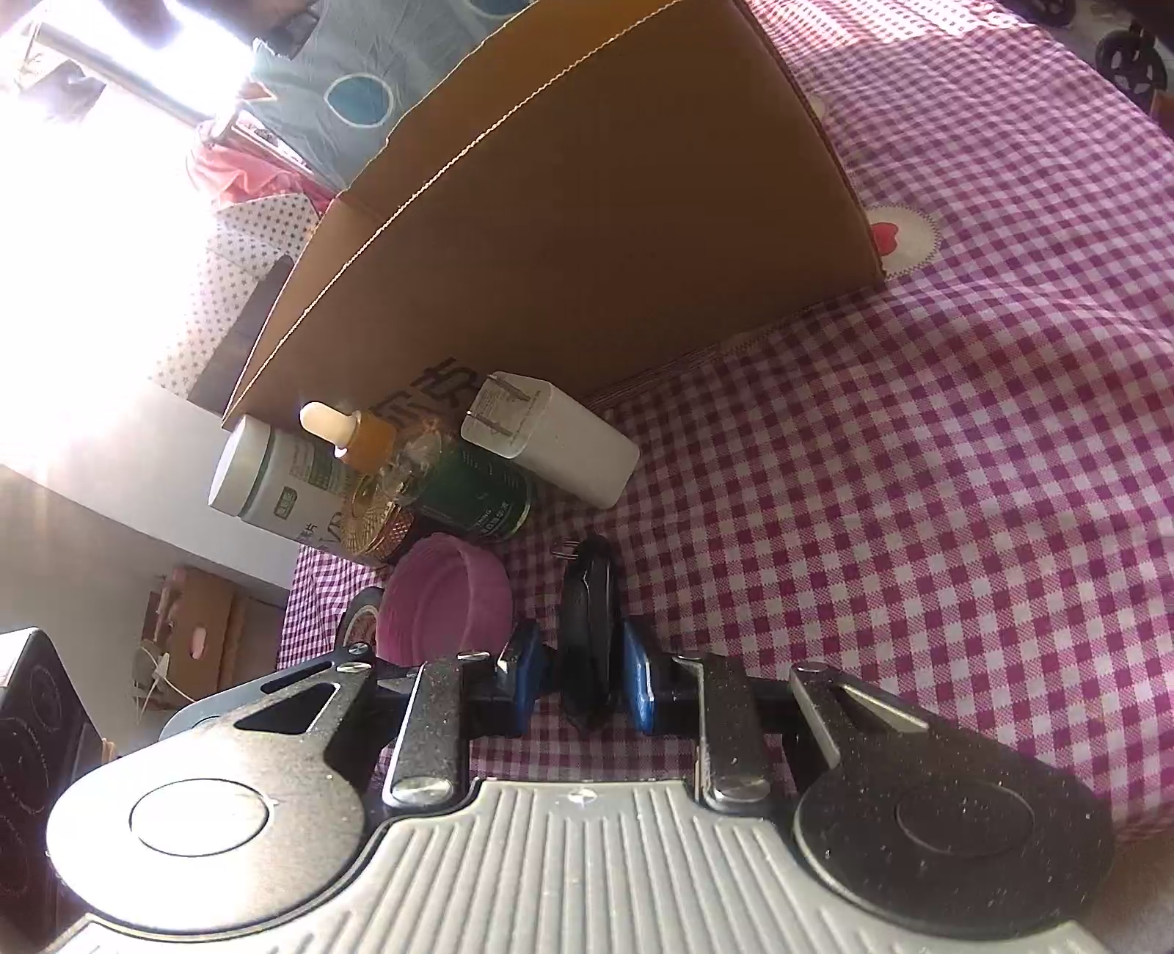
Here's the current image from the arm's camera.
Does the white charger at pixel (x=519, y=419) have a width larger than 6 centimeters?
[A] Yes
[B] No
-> B
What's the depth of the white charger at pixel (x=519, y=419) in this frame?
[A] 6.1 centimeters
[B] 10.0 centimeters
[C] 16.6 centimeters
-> C
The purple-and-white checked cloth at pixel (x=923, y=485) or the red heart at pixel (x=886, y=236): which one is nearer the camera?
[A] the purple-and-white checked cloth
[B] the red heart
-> A
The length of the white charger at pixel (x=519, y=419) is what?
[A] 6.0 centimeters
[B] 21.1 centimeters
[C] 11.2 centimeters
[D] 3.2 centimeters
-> A
